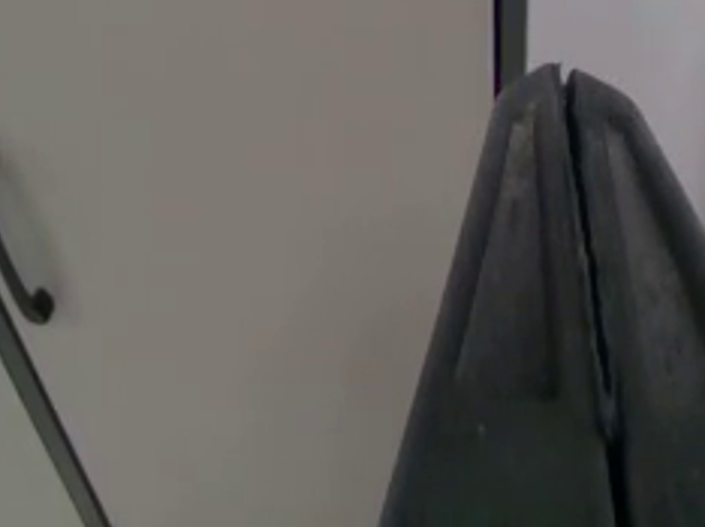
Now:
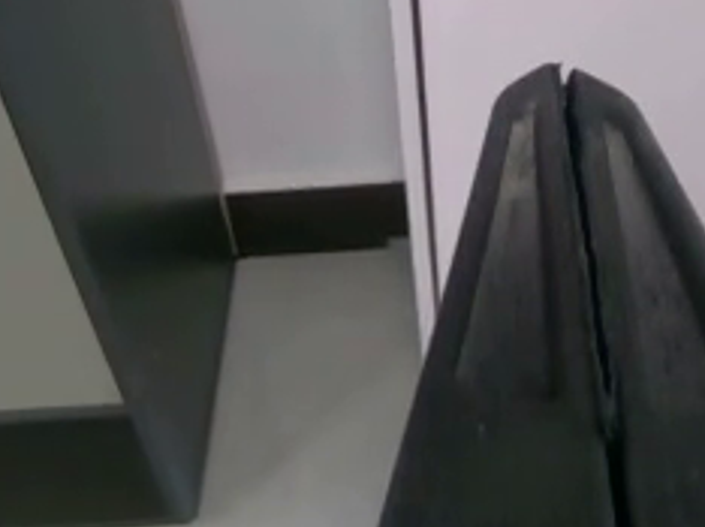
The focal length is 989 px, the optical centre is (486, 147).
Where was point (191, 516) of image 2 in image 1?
out of view
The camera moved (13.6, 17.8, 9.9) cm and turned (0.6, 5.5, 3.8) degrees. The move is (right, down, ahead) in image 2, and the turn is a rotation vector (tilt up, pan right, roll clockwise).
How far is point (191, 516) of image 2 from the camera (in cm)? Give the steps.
In image 1: out of view, so can't triangulate
Estimated depth ≈ 51.3 cm
